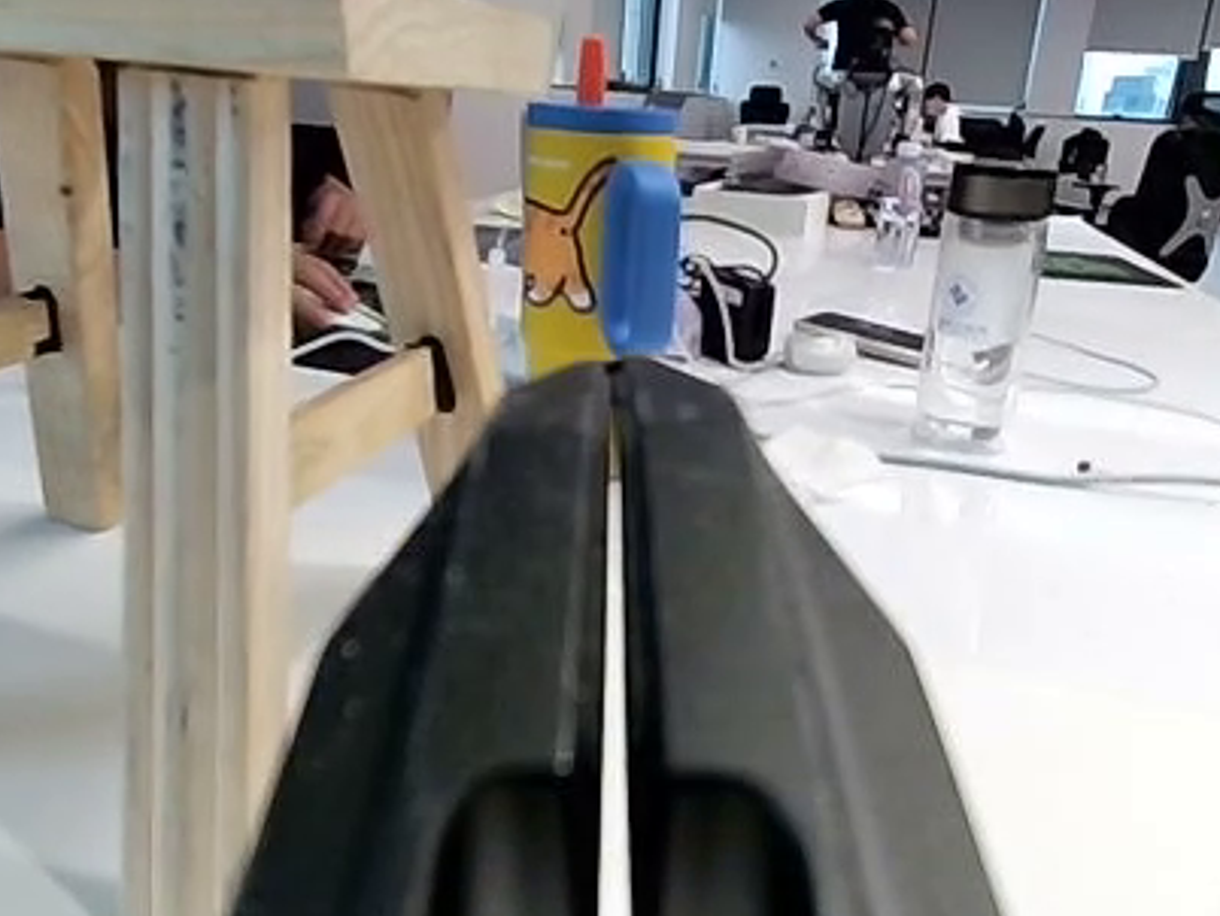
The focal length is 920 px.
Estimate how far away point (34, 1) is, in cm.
20.0
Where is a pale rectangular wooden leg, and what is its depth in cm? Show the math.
Position in the image: (204, 144)
Endpoints: (125, 517), (286, 516)
Size in pixels = sqrt((286 - 125)^2 + (517 - 516)^2) = 161 px
Physical size ≈ 3.7 cm
Depth = focal length * physical size / size in pixels = 920 * 3.7 / 161 = 21.1 cm
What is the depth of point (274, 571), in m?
0.221
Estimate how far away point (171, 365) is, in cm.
21.3
